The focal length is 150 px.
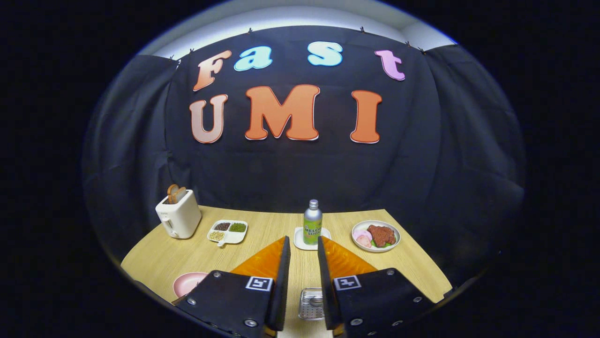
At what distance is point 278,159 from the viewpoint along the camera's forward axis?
744 millimetres

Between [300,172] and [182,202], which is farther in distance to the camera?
[300,172]

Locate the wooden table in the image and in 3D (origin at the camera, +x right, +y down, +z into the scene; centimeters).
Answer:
(271,225), at (-14.0, 24.9, 62.1)

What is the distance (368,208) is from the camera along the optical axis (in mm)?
825

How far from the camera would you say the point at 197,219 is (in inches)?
21.58

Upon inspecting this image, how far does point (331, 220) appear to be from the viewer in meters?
0.650

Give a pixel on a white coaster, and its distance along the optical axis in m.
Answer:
[300, 241], 0.511 m

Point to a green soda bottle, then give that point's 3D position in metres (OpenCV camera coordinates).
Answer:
(312,222), at (0.026, 0.168, 0.454)

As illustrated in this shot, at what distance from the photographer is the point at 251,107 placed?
0.655m

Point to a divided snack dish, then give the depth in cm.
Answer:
[228,231], 53.0 cm

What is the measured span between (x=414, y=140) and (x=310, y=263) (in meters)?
0.826

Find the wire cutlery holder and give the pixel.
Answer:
(311, 304)

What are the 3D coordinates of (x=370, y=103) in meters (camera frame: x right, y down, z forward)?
(0.321, -0.397, 0.616)

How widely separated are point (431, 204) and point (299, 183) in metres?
0.834

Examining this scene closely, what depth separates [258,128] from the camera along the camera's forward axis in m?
0.692

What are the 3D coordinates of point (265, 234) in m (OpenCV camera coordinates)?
(-0.155, 0.271, 0.558)

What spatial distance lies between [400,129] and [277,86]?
0.660 metres

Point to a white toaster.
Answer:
(178, 218)

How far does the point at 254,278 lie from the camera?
0.065 m

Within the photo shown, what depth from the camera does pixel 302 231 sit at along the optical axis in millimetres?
572

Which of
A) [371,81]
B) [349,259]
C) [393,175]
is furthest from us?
[393,175]

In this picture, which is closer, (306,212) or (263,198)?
(306,212)

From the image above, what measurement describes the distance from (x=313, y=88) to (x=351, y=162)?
1.475 feet
